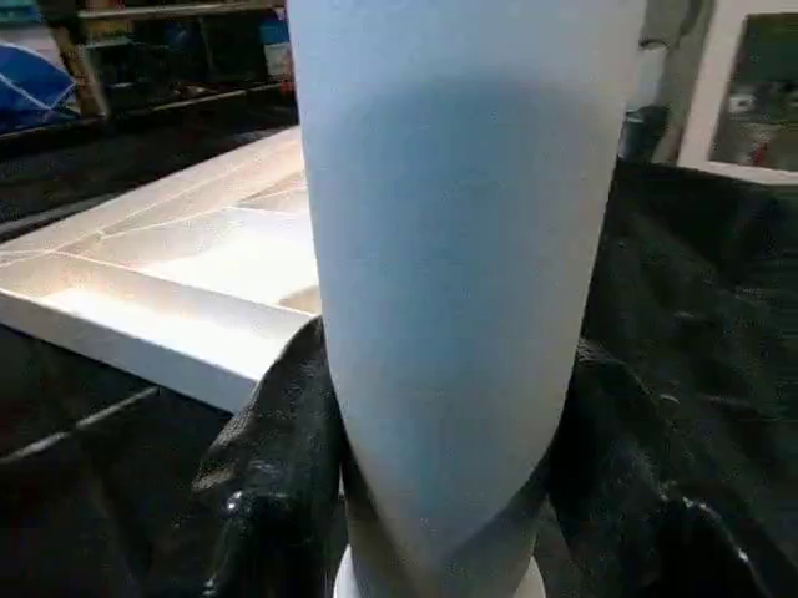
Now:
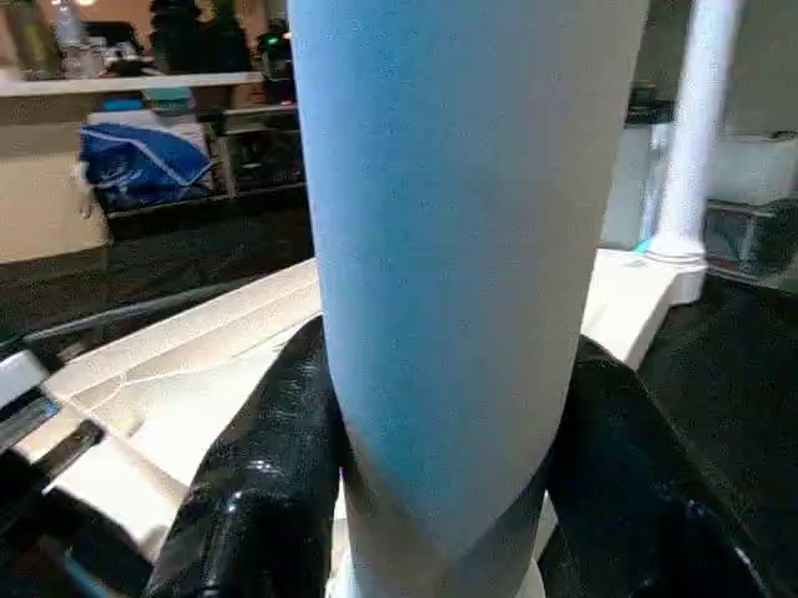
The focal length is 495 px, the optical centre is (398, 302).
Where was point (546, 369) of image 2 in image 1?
on the gripper
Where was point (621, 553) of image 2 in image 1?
on the gripper
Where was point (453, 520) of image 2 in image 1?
moved
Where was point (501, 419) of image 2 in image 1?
on the gripper
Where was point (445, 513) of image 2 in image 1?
moved
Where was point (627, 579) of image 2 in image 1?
on the gripper
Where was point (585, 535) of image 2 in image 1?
on the gripper
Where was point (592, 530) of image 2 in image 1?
on the gripper
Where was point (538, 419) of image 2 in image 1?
on the gripper
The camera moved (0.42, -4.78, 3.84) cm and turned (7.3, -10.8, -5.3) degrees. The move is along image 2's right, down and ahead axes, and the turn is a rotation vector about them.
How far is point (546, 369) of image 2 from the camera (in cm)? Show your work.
Match in image 1: it moves with the camera, so can't triangulate
Estimated depth ≈ 7.1 cm
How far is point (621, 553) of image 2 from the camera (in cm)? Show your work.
Match in image 1: it moves with the camera, so can't triangulate
Estimated depth ≈ 6.9 cm
